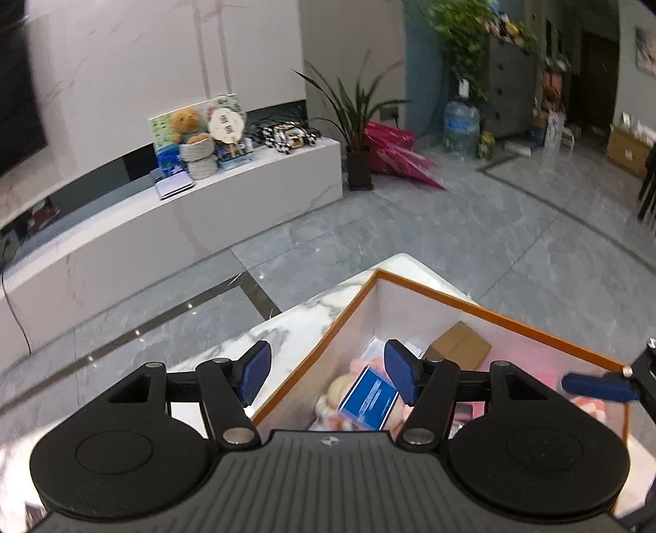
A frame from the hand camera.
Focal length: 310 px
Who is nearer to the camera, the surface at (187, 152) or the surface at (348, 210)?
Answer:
Should be the surface at (187, 152).
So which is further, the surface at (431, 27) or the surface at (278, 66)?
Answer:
Looks like the surface at (431, 27).
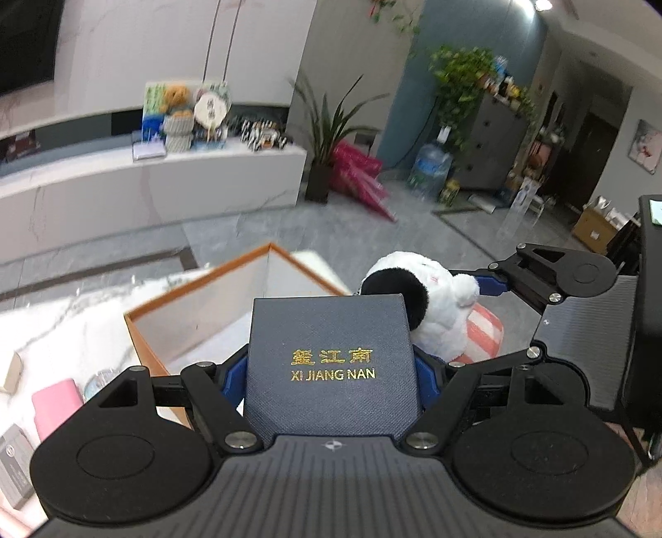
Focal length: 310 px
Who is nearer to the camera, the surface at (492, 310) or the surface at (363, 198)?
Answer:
Should be the surface at (492, 310).
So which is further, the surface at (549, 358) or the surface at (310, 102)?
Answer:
Looks like the surface at (310, 102).
